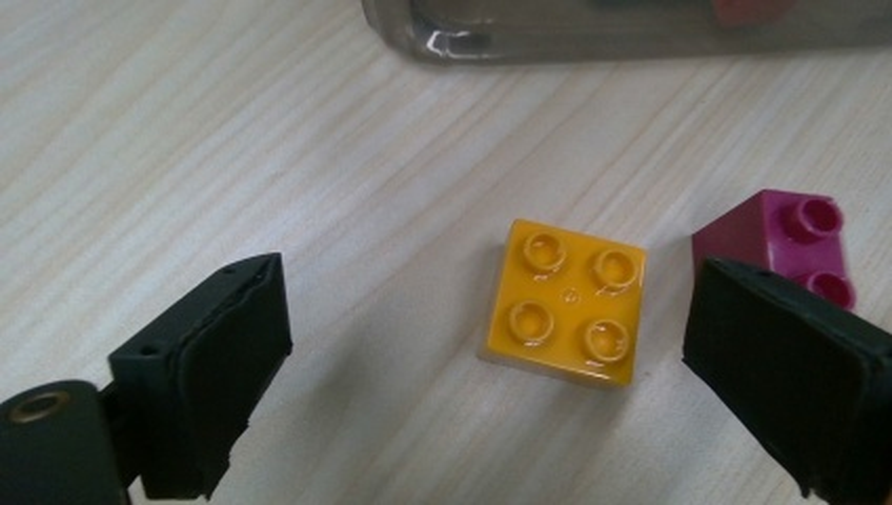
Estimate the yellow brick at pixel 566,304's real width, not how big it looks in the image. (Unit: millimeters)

About 32 mm

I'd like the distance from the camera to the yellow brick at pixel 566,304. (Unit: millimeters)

About 103 mm

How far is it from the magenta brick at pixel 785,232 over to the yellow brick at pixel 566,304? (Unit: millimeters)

About 48 mm

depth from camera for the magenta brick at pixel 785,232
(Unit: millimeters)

About 96 mm

